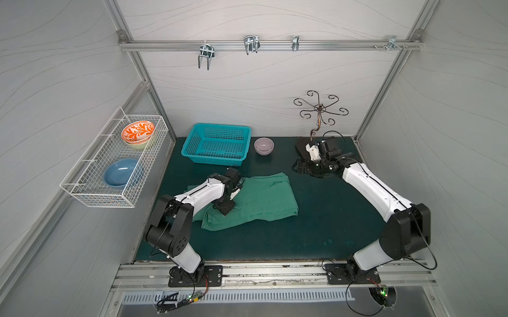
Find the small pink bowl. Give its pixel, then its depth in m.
(263, 146), 1.145 m
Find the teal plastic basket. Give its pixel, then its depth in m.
(231, 142), 1.201 m
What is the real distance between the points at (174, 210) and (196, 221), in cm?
40.2
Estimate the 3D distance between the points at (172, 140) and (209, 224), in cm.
65.2
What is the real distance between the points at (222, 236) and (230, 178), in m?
0.338
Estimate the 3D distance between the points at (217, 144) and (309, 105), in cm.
59.1
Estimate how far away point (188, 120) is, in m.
1.170
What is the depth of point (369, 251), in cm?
58.4
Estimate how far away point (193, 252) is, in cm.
61.0
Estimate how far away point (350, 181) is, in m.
0.575
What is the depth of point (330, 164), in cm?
61.4
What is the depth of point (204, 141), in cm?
121.1
